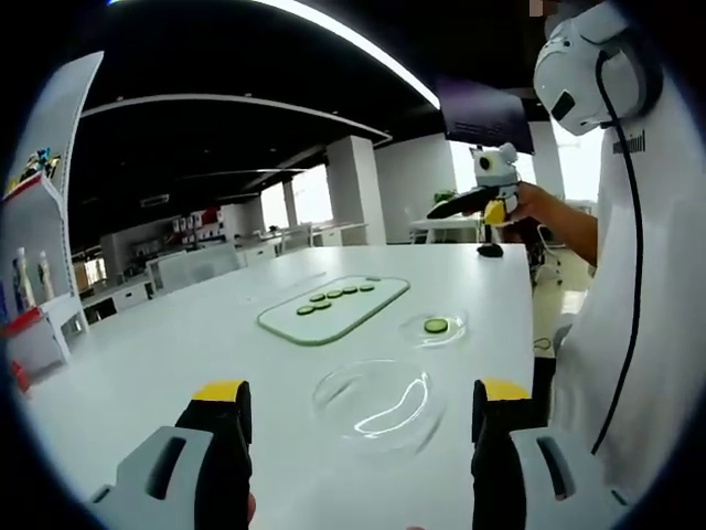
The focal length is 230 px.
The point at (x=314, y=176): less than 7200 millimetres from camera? yes
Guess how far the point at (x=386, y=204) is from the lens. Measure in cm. 553.0 centimetres
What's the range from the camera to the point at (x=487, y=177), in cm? 34.3 centimetres
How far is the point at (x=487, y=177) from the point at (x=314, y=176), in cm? 573.6 centimetres
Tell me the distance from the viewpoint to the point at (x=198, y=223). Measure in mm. 4744 millimetres
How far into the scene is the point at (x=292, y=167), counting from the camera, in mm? 5288 millimetres
